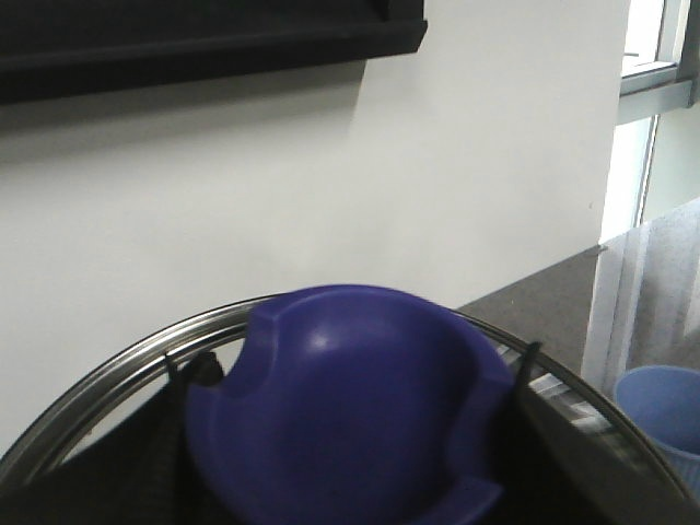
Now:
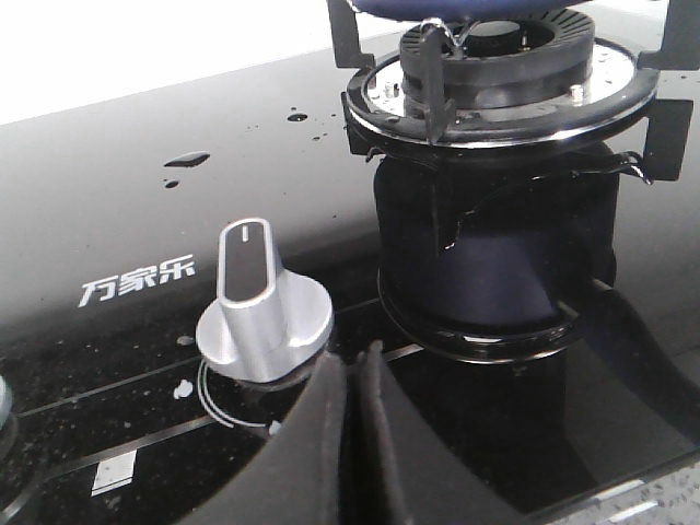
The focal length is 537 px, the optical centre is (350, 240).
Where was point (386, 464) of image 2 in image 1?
on the gripper
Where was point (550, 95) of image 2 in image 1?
out of view
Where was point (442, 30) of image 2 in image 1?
out of view
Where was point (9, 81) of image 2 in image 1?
out of view
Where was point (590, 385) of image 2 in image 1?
out of view
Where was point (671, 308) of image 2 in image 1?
out of view
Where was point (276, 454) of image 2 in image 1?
on the gripper
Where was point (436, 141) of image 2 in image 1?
out of view
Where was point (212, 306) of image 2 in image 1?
out of view
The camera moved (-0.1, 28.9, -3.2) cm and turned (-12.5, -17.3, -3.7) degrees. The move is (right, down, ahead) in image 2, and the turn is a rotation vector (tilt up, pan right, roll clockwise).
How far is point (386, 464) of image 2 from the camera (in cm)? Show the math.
Match in image 1: it moves with the camera, so can't triangulate
Estimated depth ≈ 7.3 cm
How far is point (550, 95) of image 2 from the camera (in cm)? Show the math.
Match in image 1: out of view, so can't triangulate
Estimated depth ≈ 28.5 cm
